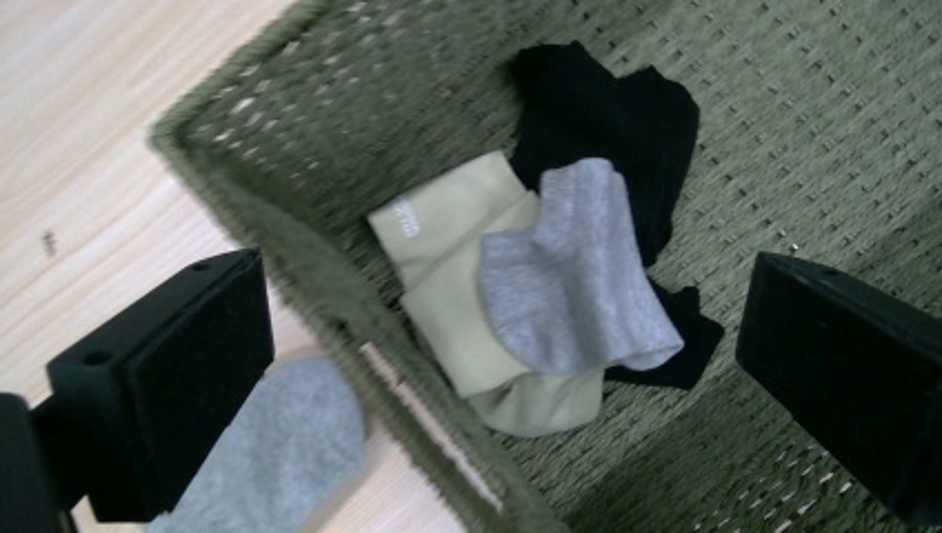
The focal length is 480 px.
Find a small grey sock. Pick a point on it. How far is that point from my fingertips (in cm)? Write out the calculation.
Where the fingertips would meet: at (514, 275), depth ~ 11.2 cm
Small grey sock: at (580, 320), depth ~ 19.3 cm
Forward = object depth - fingertip depth = 19.3 - 11.2 = 8.1 cm
Right of the fingertips ~ 3.4 cm
Down from the fingertips ~ 2.0 cm
Total distance = sqrt(forward**2 + right**2 + down**2) = sqrt(8.1**2 + 3.4**2 + 2.0**2) = 9.0 cm
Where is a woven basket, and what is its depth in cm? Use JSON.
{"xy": [365, 96], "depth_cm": 21.4}
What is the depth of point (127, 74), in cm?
27.8
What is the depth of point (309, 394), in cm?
26.5
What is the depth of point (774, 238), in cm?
25.1
